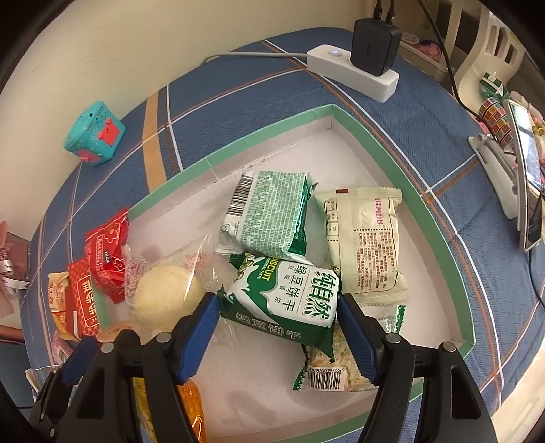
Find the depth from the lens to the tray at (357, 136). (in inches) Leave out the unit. 6.0
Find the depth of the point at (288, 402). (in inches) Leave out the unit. 5.0
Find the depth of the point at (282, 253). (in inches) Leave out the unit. 5.1
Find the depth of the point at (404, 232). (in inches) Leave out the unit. 5.7
